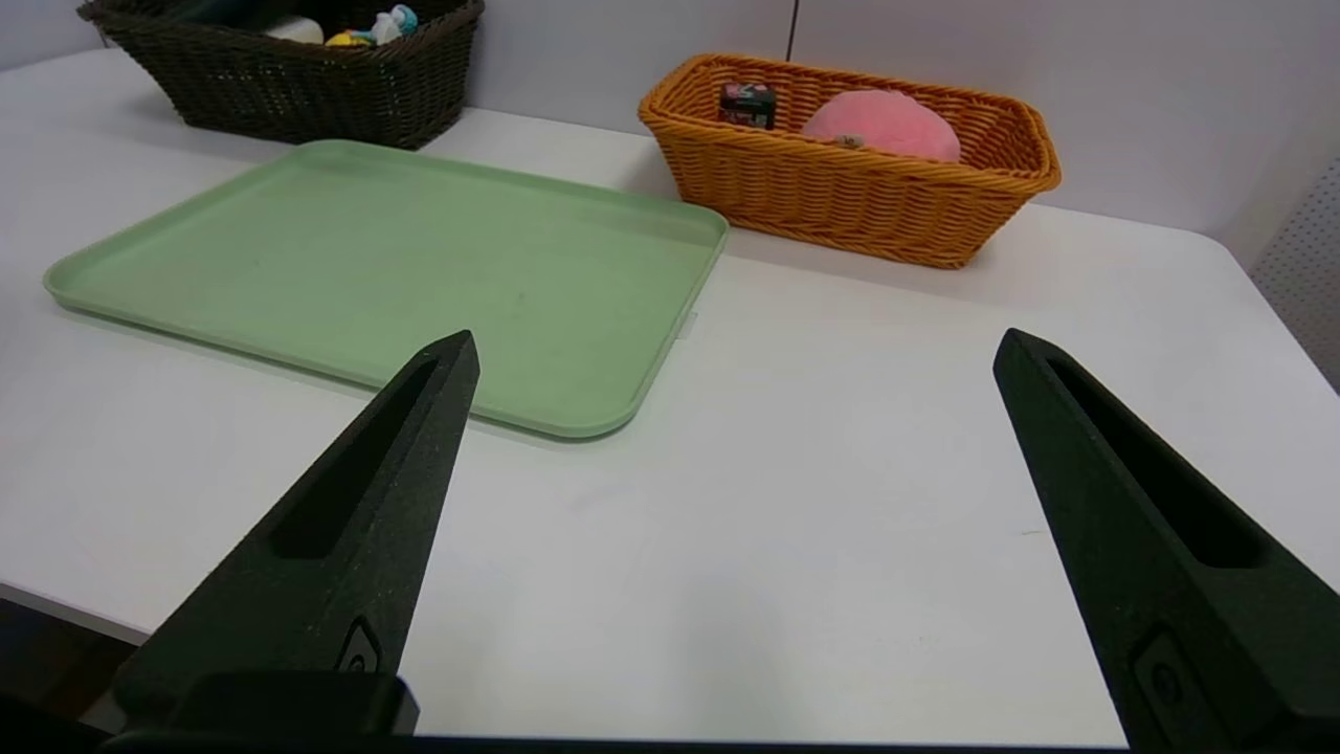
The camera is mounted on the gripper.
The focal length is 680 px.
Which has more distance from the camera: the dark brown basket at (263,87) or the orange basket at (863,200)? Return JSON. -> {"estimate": "dark brown basket"}
